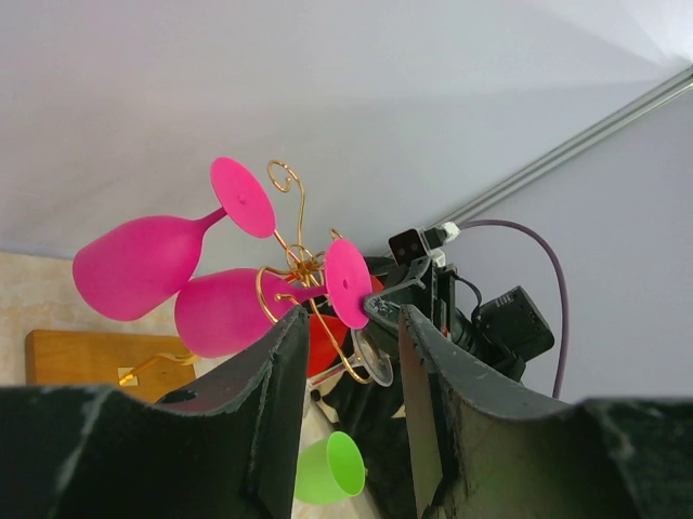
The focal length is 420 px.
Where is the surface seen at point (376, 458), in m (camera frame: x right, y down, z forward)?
(0.046, 0.378, 0.799)

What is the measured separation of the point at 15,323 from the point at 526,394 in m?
0.588

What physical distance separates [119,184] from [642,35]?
0.816 m

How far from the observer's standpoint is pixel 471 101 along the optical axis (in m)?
0.653

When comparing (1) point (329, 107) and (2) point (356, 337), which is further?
(1) point (329, 107)

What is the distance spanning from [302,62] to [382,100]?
0.468ft

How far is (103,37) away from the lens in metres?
0.364

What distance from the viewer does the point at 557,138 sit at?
2.907 feet

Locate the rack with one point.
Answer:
[301, 217]

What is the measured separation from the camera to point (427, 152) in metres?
0.737

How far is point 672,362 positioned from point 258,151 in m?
0.824

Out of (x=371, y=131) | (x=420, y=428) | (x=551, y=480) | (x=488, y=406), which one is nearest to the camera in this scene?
(x=551, y=480)

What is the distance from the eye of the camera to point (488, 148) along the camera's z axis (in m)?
0.808

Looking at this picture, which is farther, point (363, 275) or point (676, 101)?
point (676, 101)

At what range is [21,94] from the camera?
0.381 meters

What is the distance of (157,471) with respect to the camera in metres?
0.044

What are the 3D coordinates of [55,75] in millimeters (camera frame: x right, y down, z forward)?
(-268, -167, 377)

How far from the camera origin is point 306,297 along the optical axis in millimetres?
357
